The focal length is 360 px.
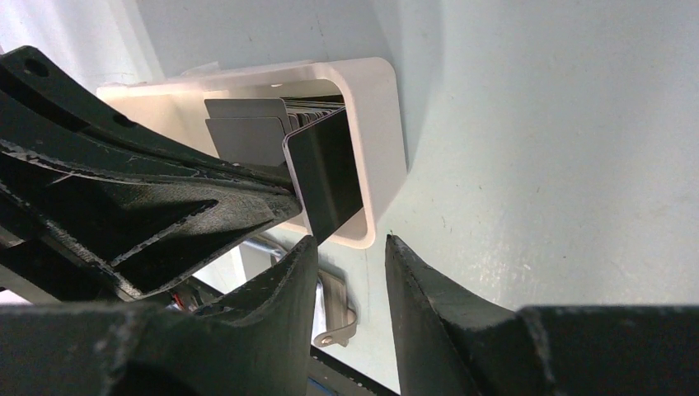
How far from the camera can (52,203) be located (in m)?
0.13

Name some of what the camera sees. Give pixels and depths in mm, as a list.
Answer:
- credit cards (248,136): 242 mm

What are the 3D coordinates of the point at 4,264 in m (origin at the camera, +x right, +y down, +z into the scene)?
(-0.125, 0.023, 0.126)

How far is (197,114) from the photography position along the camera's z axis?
311 mm

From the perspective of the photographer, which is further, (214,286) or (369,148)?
(214,286)

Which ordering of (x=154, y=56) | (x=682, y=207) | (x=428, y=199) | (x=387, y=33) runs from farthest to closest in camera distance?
(x=154, y=56) → (x=428, y=199) → (x=387, y=33) → (x=682, y=207)

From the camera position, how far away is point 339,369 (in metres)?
0.42

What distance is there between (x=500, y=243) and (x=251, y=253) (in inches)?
10.22

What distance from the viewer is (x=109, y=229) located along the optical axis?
0.15 meters

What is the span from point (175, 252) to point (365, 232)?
93 millimetres

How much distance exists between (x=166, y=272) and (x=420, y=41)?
0.559ft

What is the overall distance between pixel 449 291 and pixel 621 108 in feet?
0.42

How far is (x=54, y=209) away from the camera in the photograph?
12.9 cm

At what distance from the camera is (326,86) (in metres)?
0.21

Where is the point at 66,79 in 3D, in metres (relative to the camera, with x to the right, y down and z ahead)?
(-0.114, -0.048, 0.139)

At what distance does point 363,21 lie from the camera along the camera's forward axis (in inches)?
7.82

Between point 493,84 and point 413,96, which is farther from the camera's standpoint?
point 413,96

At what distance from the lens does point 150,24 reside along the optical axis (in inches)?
12.24
